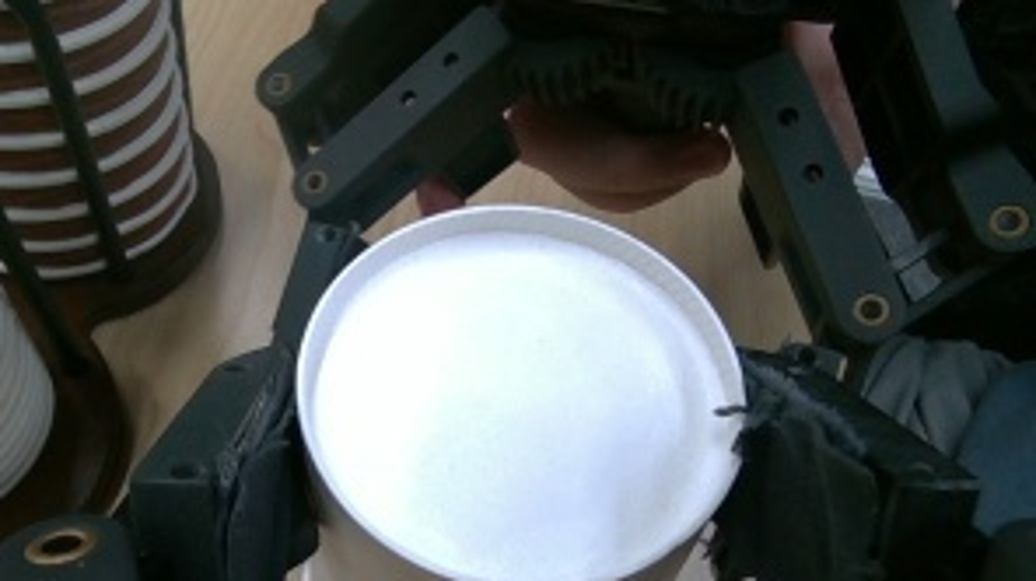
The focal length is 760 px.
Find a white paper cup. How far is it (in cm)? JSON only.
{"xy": [523, 383], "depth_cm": 9.7}
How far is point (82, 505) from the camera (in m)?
0.225
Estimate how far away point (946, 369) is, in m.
0.317
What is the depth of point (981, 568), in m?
0.068
